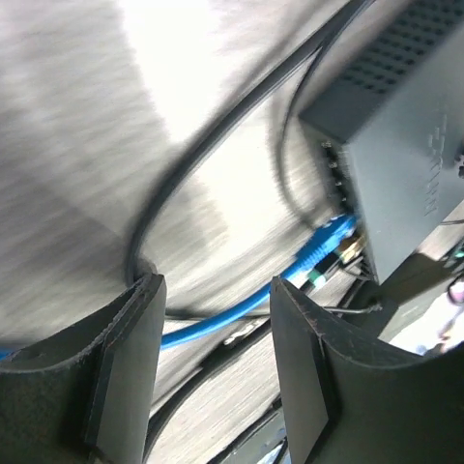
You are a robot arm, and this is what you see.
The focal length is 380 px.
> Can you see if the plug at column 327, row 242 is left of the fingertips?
no
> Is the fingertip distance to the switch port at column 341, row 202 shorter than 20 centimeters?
yes
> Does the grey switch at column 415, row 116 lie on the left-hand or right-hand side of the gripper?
right
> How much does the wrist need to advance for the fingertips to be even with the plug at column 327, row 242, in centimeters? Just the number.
3.4
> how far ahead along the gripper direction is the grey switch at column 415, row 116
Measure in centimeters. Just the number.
4.9
